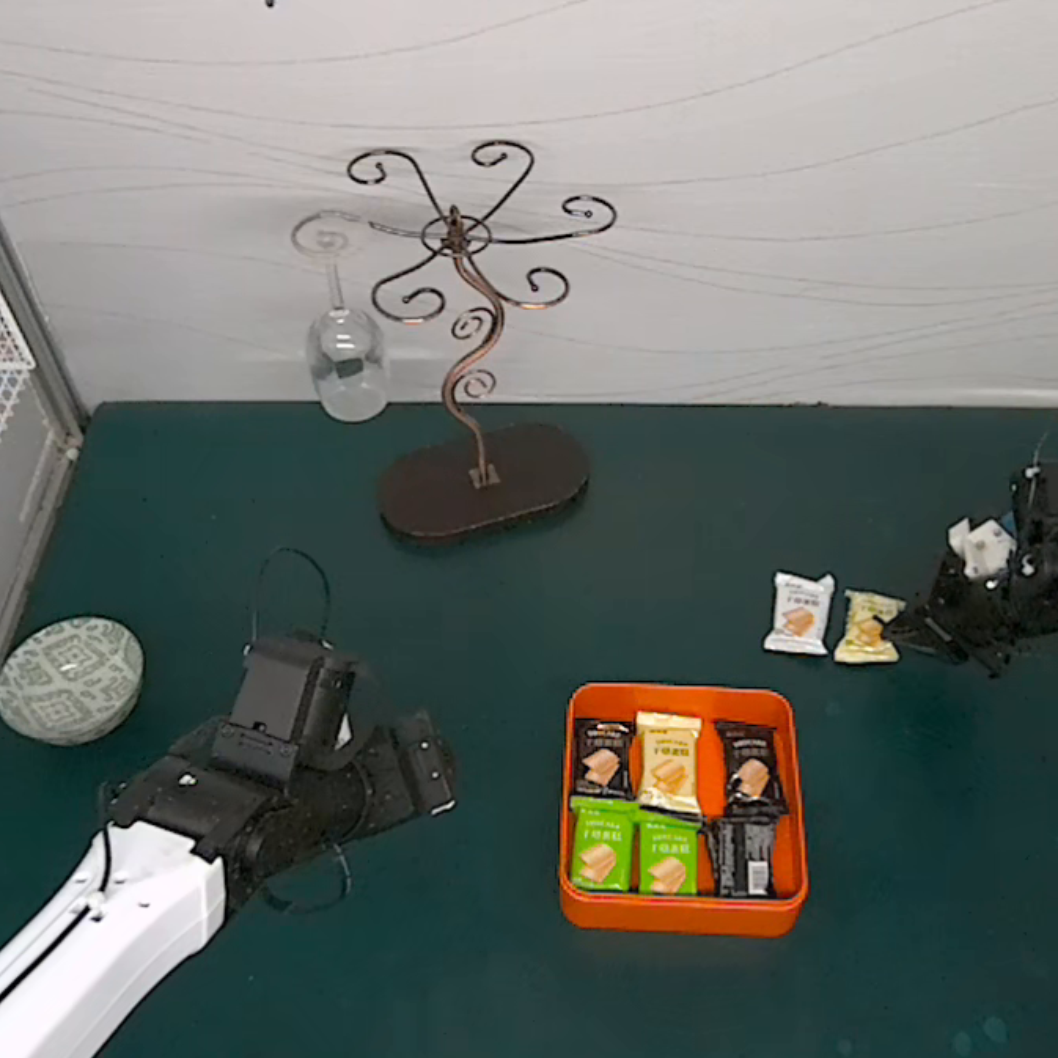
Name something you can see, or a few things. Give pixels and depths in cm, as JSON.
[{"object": "black chocolate bar packet", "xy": [744, 833], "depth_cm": 89.9}, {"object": "brown metal glass stand", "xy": [530, 480], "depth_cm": 116.8}, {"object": "green patterned ceramic bowl", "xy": [63, 683], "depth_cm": 100.1}, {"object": "orange plastic storage box", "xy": [664, 914], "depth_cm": 87.4}]
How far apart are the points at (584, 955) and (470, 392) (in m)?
0.496
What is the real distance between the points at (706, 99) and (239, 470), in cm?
58.6
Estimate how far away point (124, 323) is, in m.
1.164
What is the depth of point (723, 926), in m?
0.882
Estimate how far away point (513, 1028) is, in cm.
83.4
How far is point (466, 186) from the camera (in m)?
0.971
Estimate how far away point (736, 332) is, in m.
1.189
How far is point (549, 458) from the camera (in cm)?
116.1
